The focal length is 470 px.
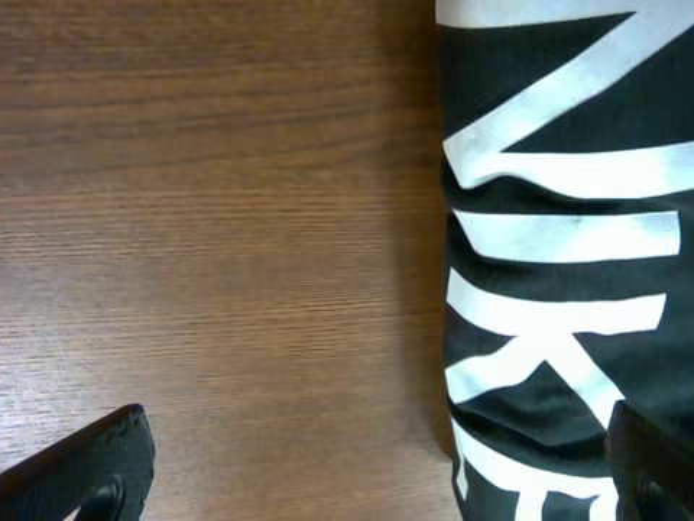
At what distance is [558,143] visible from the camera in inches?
5.18

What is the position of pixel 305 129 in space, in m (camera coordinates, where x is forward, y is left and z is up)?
(0.168, 0.014, 0.046)

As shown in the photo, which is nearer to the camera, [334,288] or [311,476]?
[334,288]

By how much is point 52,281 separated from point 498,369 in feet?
0.542

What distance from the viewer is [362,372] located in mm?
206

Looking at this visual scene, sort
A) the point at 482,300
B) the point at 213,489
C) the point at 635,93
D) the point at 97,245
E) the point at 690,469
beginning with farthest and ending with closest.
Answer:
the point at 213,489 > the point at 97,245 > the point at 482,300 > the point at 635,93 > the point at 690,469

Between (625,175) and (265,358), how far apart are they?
149 millimetres

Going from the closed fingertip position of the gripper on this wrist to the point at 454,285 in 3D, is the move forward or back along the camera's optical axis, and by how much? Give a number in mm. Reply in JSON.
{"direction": "forward", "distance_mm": 66}

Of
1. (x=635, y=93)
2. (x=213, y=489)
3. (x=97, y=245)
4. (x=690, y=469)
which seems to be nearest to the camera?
(x=690, y=469)

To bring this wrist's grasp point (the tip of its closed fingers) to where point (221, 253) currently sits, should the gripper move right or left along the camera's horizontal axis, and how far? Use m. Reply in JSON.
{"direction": "left", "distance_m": 0.053}

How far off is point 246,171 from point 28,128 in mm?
70

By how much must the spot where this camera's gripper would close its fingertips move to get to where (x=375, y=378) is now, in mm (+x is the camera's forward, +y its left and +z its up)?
(113, -6, -18)

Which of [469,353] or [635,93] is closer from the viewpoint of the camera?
[635,93]

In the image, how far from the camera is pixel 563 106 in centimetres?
12.7

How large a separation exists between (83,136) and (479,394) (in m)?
0.165

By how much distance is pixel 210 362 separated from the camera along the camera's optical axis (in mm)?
198

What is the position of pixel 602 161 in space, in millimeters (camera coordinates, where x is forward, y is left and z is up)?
(133, -75, 29)

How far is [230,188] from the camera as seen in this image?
173 millimetres

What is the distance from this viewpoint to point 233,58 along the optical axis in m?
0.158

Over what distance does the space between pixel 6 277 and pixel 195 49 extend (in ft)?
0.350

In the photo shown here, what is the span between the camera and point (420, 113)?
169 millimetres

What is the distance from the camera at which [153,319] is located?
189mm

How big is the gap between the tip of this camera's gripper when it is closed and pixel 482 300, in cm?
7.3

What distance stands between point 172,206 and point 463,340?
0.377ft

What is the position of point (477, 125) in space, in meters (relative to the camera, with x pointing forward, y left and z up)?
(0.136, -0.039, 0.040)

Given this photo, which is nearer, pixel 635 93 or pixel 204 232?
pixel 635 93

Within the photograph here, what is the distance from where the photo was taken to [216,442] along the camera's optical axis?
212 millimetres
